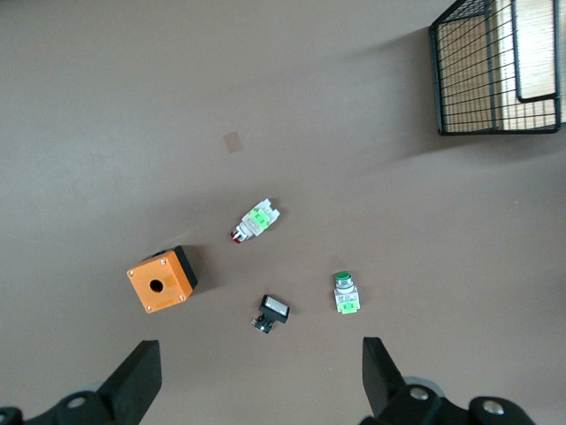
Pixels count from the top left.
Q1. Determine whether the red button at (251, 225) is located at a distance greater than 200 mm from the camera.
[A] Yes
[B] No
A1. A

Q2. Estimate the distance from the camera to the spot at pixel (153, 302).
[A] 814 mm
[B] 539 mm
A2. B

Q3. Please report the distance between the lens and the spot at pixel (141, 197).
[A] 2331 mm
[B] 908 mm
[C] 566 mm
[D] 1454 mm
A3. C

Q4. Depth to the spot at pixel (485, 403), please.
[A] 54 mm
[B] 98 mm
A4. B

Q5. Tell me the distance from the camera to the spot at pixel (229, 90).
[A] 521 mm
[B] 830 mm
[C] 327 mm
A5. A

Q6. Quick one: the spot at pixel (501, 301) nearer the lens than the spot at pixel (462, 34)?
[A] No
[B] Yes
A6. A

